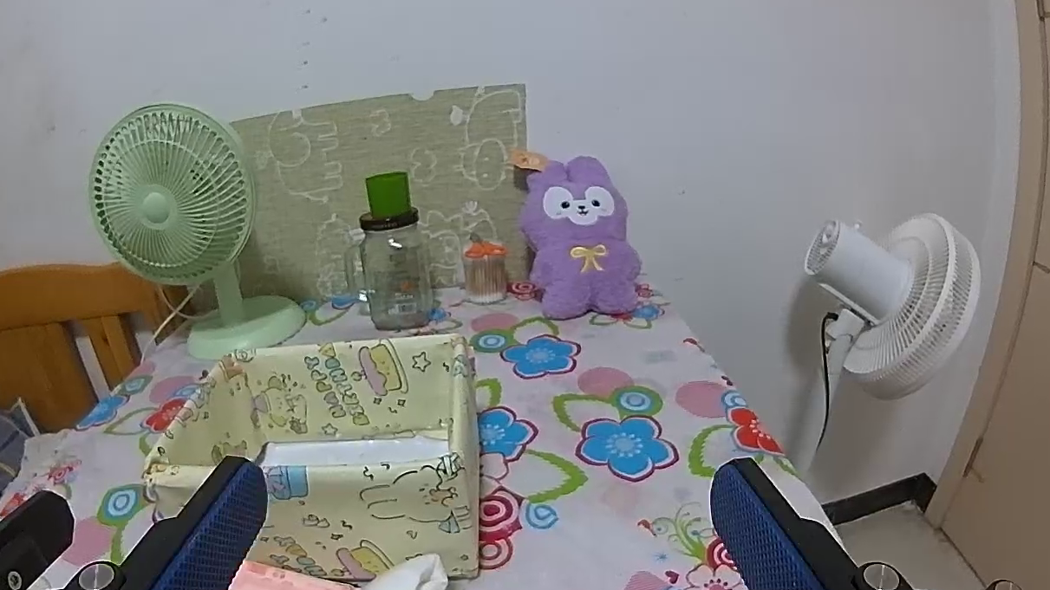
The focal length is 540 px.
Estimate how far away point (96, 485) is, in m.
0.38
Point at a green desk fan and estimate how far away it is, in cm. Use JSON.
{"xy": [172, 191], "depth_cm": 49.1}
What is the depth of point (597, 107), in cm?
69.4
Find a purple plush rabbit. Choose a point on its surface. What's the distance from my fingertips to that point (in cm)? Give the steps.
Where the fingertips would meet: at (493, 456), depth ≈ 12.9 cm
Purple plush rabbit: at (586, 265), depth ≈ 62.6 cm
Ahead = object depth - fingertip depth = 62.6 - 12.9 = 49.7 cm
Right of the fingertips ≈ 11.5 cm
Down from the fingertips ≈ -8.8 cm
Straight-line distance = √(ahead² + right² + down²) = √(49.7² + 11.5² + (-8.8)²) = 51.8 cm
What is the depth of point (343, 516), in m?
0.27
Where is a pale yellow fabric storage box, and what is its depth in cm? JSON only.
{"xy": [335, 519], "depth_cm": 27.1}
